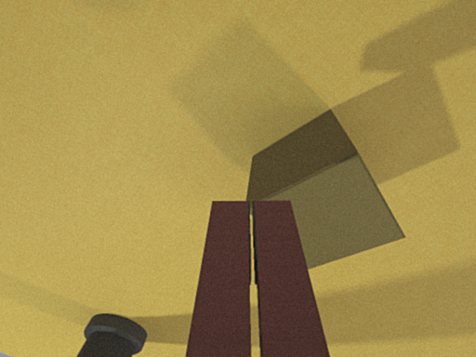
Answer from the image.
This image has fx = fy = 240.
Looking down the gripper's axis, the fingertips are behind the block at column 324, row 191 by 1.0 in.
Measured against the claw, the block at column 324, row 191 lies right.
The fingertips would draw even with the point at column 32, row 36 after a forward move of 4.1 in.
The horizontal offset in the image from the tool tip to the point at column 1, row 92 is 7.1 in to the left.
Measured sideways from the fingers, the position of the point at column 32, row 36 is 5.4 in to the left.
